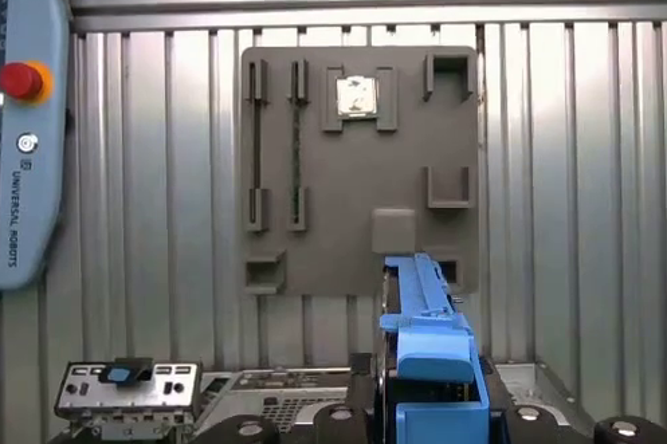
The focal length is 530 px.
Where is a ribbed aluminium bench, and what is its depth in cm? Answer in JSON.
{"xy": [663, 246], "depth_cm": 47.5}
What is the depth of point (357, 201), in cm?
46.5
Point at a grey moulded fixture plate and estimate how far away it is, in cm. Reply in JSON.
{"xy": [365, 180], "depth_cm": 46.5}
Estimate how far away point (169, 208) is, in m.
0.47
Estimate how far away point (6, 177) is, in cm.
43.8
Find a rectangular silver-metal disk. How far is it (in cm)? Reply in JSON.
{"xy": [420, 305], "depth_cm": 17.3}
